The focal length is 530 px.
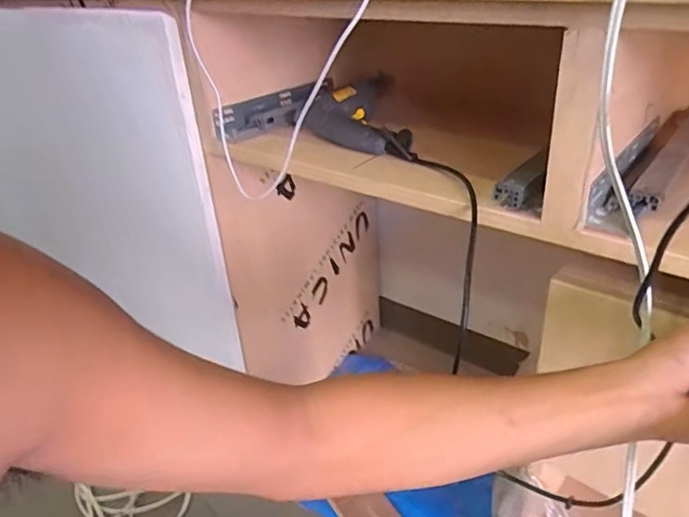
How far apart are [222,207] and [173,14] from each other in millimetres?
304

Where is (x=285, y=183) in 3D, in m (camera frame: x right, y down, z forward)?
(-0.105, -0.133, 0.955)

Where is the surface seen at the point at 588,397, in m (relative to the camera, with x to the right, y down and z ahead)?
(0.186, 0.106, 0.400)

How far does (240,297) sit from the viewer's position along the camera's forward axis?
1.012 metres

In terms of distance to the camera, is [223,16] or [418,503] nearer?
[223,16]

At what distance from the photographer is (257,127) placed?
807 millimetres

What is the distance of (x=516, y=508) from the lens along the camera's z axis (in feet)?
2.579

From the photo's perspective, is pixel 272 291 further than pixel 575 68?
Yes

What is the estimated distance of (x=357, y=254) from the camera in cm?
119.3

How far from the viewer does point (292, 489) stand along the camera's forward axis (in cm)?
37.6

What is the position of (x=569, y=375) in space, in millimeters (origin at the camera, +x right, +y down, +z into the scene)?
(178, 93, 415)

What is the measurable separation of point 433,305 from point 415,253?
135 mm

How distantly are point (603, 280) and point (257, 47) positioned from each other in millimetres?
541

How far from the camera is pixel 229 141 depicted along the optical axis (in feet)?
2.572

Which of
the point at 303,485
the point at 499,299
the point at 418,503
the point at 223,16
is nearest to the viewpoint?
the point at 303,485

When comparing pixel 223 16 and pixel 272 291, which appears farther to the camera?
pixel 272 291

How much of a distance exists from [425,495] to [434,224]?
56.4 cm

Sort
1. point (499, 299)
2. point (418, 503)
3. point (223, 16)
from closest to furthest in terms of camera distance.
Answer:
1. point (223, 16)
2. point (418, 503)
3. point (499, 299)

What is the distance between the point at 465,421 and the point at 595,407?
0.100 meters

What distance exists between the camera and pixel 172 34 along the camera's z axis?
0.737 meters

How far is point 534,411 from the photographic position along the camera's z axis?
398 millimetres

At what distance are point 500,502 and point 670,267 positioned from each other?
53.5cm

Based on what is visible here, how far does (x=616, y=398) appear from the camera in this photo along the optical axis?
39.6 centimetres
